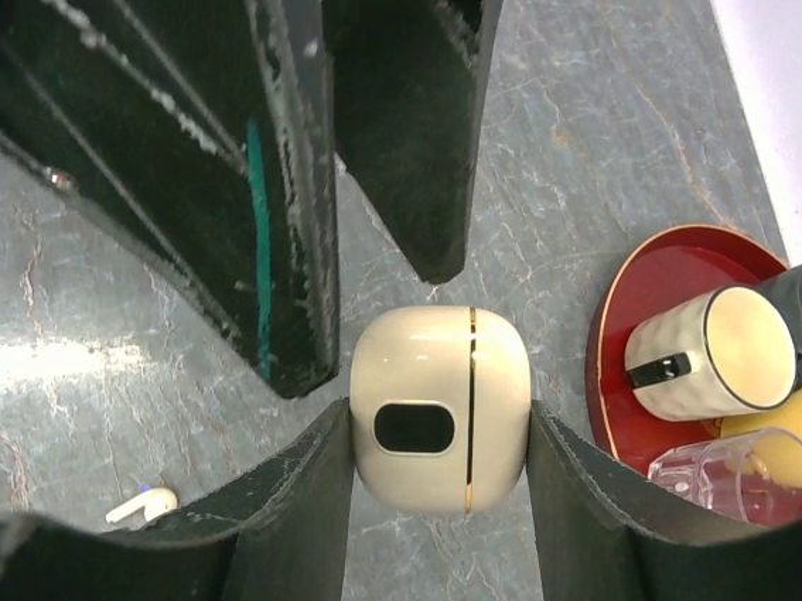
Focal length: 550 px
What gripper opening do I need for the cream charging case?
4.2 centimeters.
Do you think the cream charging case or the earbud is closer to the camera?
The cream charging case.
